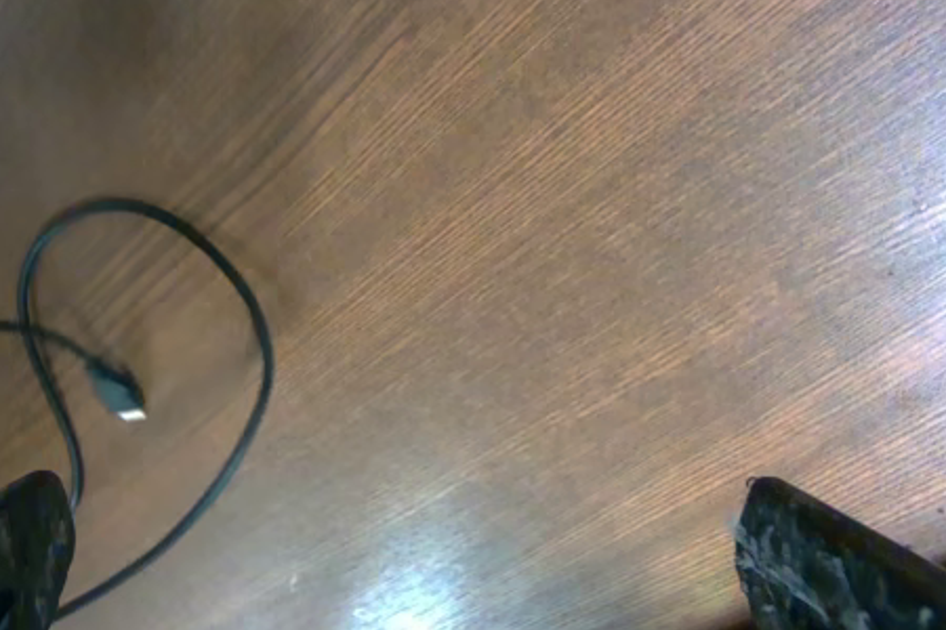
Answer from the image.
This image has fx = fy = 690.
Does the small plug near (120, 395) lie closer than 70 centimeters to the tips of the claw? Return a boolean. True
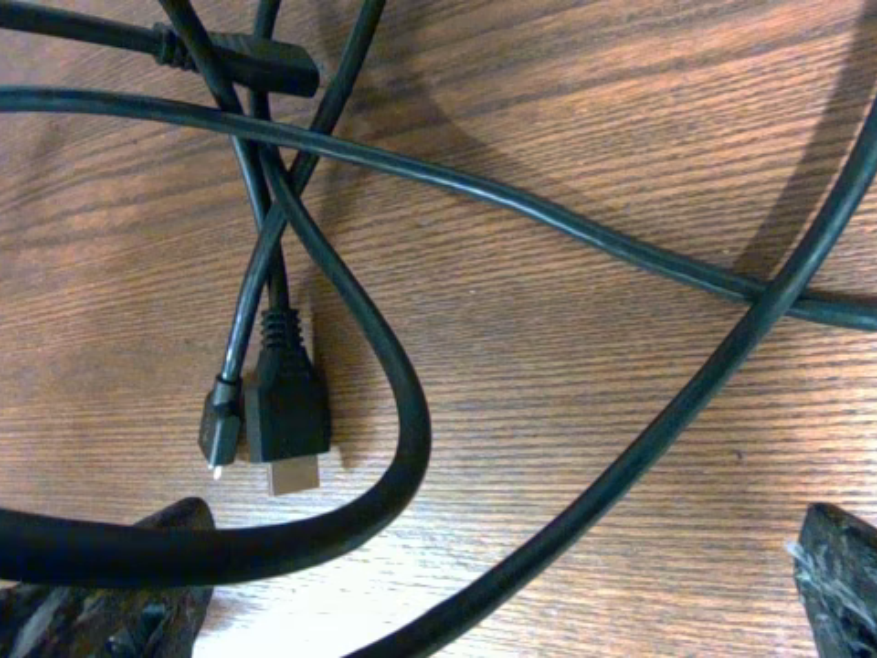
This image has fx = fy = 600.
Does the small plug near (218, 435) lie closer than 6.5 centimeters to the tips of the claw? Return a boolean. False
